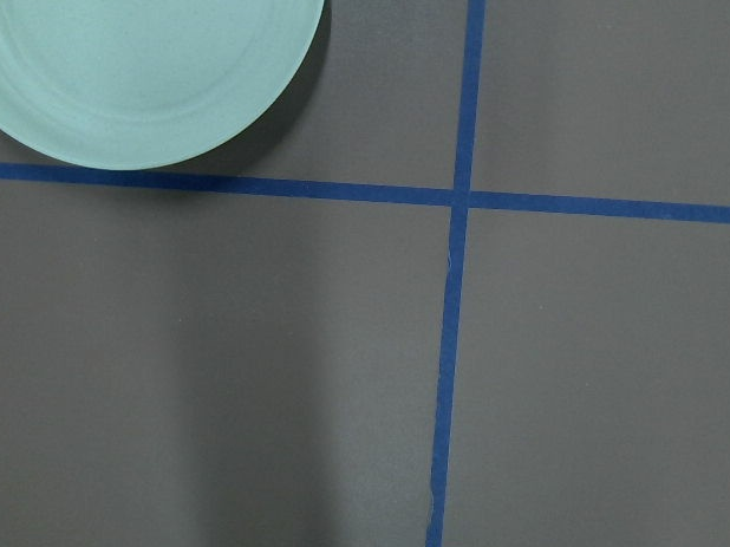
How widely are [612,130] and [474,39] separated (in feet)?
0.322

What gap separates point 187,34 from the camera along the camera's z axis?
0.317 m

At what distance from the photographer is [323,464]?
1.143 ft

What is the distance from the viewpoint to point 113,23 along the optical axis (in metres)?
0.317

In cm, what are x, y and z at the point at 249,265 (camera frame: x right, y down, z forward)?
(-7.1, -0.5, 33.6)

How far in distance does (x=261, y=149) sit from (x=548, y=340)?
0.211 metres

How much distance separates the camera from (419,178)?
12.92 inches

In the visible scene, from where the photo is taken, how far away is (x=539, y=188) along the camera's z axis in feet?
1.073

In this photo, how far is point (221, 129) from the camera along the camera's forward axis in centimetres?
30.4

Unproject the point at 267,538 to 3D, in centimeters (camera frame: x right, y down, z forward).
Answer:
(-6.3, 17.2, 35.4)

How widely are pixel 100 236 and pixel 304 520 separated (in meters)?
0.221

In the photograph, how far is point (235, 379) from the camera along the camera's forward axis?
0.344 meters

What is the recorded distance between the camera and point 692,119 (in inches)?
12.64

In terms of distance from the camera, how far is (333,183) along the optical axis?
1.082 feet

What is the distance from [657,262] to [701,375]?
0.077 m

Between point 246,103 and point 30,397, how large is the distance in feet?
0.762

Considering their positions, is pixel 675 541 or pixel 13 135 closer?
pixel 13 135

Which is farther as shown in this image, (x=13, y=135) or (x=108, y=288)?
(x=108, y=288)

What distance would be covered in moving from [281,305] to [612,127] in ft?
0.742

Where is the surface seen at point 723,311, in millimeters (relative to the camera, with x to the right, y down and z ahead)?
(220, 23, 332)

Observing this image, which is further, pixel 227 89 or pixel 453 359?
pixel 453 359
